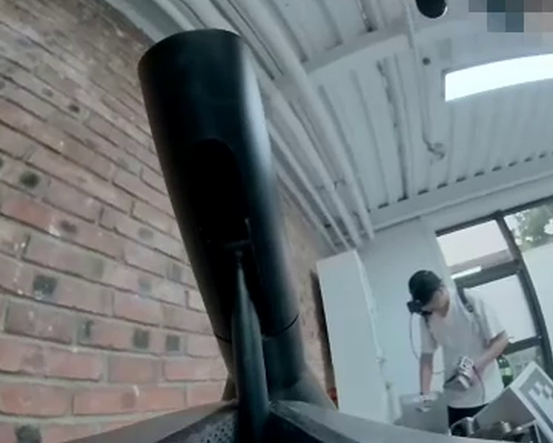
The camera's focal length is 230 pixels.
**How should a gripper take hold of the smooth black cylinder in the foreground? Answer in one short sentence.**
Close the jaws evenly around its sides, and don't squeeze harder than needed.

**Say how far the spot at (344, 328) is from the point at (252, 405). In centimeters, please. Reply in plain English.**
It's about 124.8 cm.

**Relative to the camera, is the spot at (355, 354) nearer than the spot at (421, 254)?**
Yep.

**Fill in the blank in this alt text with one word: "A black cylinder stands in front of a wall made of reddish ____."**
bricks

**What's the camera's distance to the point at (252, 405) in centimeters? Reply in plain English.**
7.4 cm, roughly.

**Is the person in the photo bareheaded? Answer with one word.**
No

